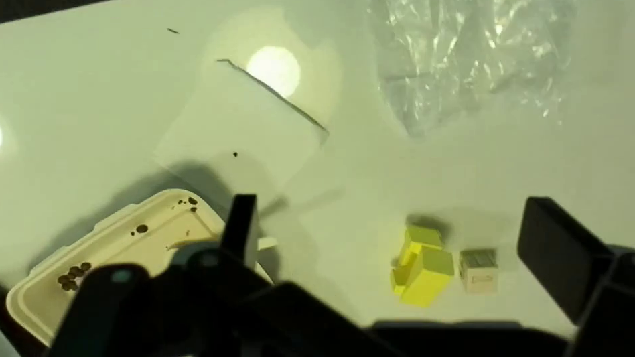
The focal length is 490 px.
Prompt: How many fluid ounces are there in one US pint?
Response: There are 16 US fluid ounces in one US pint.

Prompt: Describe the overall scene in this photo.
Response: A dark gripper is seen over a pale, shiny table. On the table are a light-coloured tray with dark bits in it, a pale square sheet with a dark edge, a crumpled clear plastic sheet or bag, and a few small blocks. A bright light reflects off the surface.

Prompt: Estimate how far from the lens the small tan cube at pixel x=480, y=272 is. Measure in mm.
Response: Depth: 481 millimetres.

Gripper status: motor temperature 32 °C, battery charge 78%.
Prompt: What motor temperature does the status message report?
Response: 32 °C

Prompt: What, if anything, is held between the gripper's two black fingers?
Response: Nothing appears to be held; the fingers are open and apart.

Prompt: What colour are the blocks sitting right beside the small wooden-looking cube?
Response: Bright yellow

